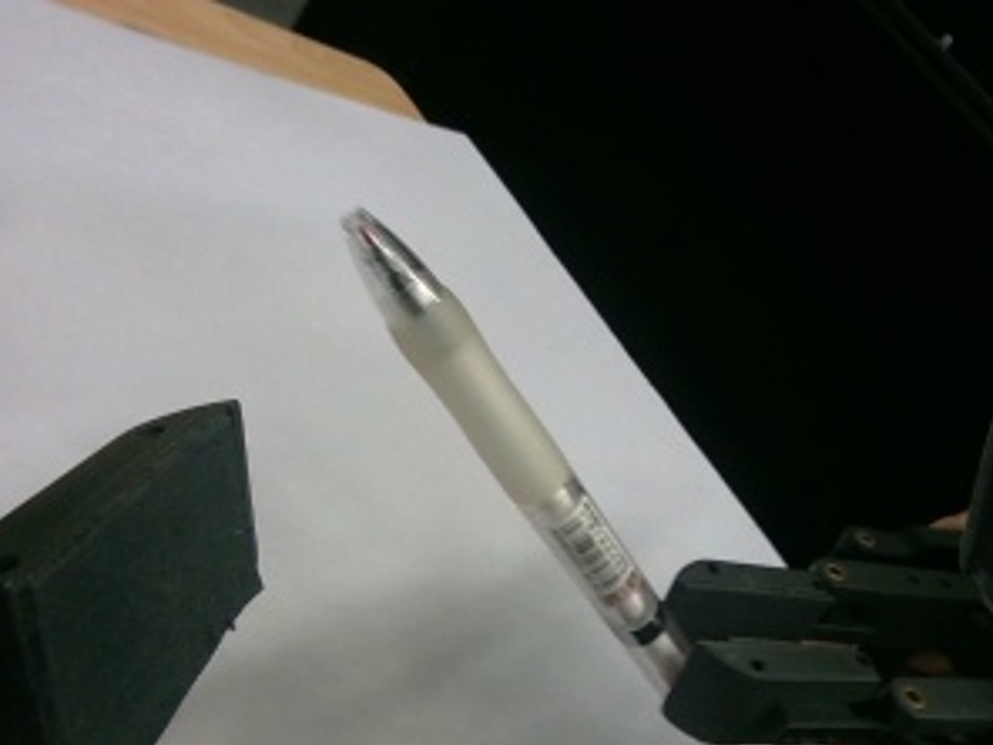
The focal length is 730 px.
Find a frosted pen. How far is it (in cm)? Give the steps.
Pixel: (501, 404)
Edge pixels: (487, 468), (544, 426)
Span in pixels = √((544 − 487)² + (468 − 426)²) = 71 px
Real span ≈ 1.2 cm
Distance from the camera = focal length × real span ÷ span in pixels = 730 × 1.2 ÷ 71 = 12.3 cm
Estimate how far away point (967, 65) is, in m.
0.971
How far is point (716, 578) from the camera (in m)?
0.164
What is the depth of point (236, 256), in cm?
30.5
